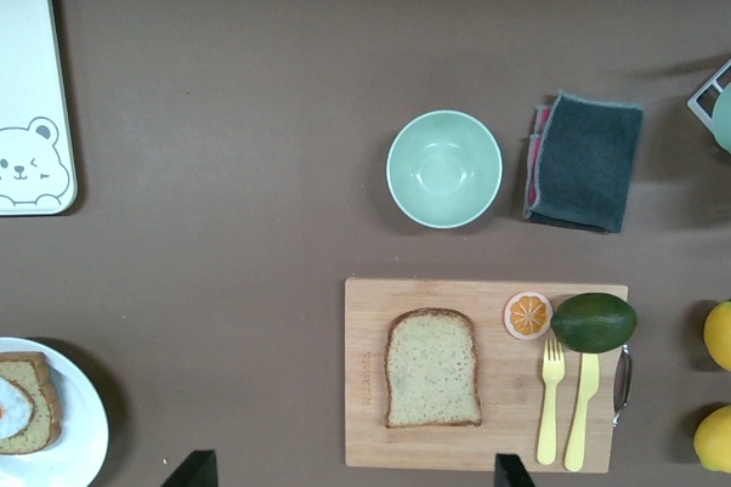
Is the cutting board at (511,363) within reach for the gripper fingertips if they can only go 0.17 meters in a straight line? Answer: No.
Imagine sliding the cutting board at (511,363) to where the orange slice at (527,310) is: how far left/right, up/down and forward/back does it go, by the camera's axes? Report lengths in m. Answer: Right by 0.014 meters / up by 0.065 meters / back by 0.016 meters.
